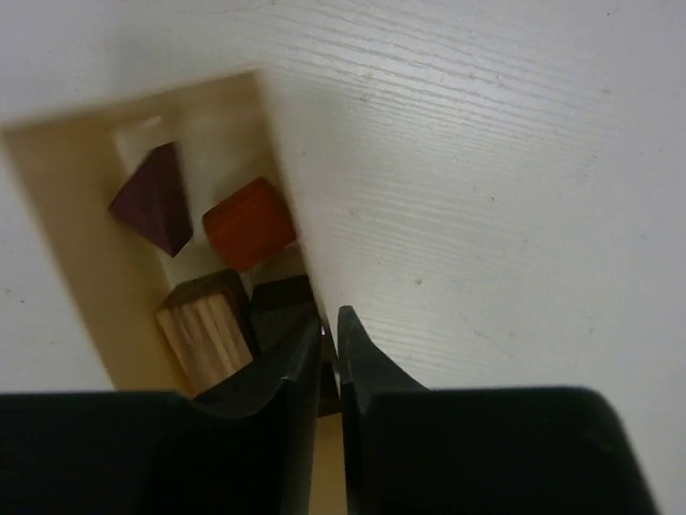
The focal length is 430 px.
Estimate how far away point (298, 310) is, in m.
0.170
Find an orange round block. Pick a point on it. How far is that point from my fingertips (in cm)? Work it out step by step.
Where the fingertips would meet: at (330, 315), depth: about 14.9 cm
Orange round block: at (249, 225), depth: about 17.1 cm
Forward = object depth - fingertip depth = 17.1 - 14.9 = 2.2 cm
Right of the fingertips: about -3.4 cm
Down from the fingertips: about -3.3 cm
Distance = sqrt(forward^2 + right^2 + down^2) = sqrt(2.2^2 + (-3.4)^2 + (-3.3)^2) = 5.2 cm
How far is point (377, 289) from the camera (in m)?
0.206
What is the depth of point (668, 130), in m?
0.187
